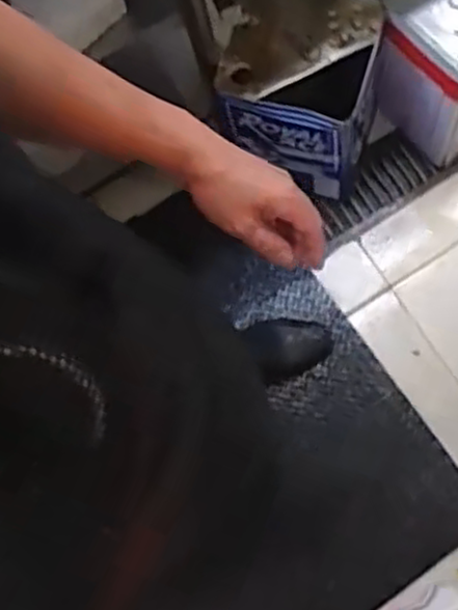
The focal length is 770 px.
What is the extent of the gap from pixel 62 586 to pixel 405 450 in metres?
1.272

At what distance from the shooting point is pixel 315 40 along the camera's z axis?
1.326 meters

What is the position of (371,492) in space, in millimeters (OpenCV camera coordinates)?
(283, 366, 1501)

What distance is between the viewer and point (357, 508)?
4.888ft

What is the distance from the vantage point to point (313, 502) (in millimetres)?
1501

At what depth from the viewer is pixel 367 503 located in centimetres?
149.3

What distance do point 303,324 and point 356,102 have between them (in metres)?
0.468

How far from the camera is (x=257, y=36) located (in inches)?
52.58

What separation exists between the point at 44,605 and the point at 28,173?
0.597ft

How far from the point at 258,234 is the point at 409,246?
3.602 feet

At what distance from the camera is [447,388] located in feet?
5.065

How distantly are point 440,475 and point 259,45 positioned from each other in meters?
0.886

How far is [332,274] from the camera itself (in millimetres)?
1654

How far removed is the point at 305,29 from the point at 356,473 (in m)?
0.846

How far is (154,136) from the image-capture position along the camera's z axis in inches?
24.17

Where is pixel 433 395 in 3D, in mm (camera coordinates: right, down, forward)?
(422, 185, 1544)

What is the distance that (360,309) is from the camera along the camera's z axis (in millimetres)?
1632

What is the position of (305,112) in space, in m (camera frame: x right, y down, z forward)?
(0.133, -0.325, 1.284)
